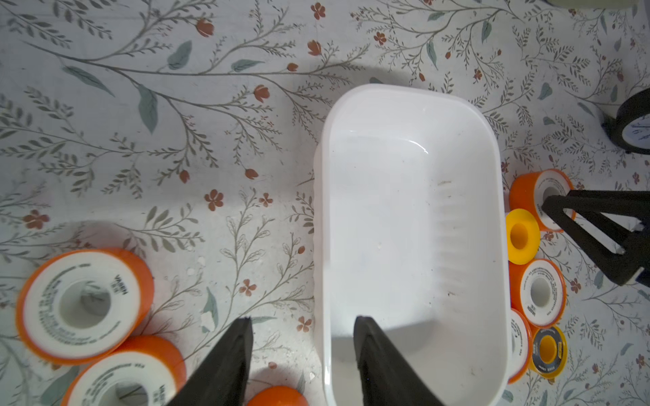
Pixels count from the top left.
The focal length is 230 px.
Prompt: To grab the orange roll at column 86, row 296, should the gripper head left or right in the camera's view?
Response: left

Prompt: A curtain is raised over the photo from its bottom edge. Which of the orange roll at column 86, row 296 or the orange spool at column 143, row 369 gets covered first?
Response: the orange spool

